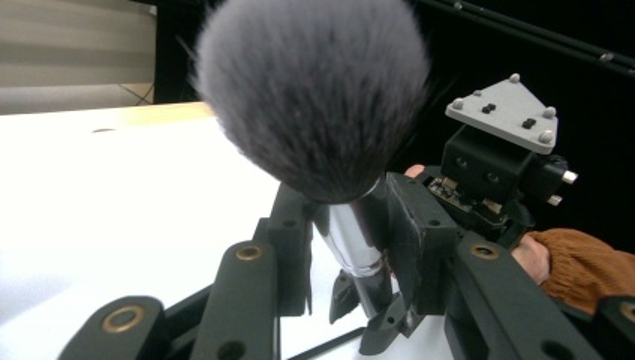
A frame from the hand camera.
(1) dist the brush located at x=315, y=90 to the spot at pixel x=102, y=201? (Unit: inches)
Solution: Around 12.6 in
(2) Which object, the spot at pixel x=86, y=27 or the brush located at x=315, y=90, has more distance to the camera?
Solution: The spot at pixel x=86, y=27
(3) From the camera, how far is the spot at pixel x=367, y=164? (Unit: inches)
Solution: Around 2.7 in
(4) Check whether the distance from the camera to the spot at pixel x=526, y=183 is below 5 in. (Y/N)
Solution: N
